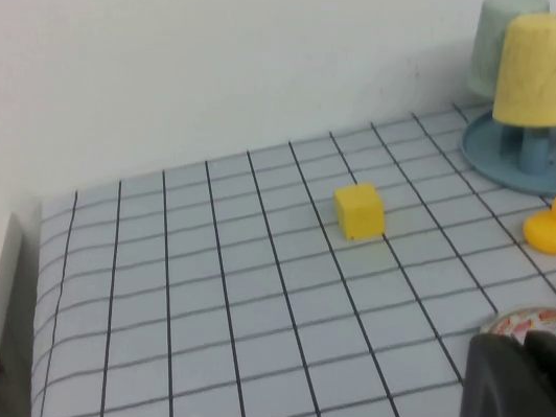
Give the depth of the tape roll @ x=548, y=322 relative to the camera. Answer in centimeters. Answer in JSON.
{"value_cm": 44.2}
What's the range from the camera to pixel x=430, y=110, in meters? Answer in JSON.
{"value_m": 0.737}
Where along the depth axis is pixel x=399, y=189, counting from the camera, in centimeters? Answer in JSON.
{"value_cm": 60.9}
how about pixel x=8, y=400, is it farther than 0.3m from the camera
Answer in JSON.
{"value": true}
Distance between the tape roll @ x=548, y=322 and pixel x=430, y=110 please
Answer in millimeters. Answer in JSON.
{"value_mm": 352}
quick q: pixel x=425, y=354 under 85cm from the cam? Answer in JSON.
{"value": true}
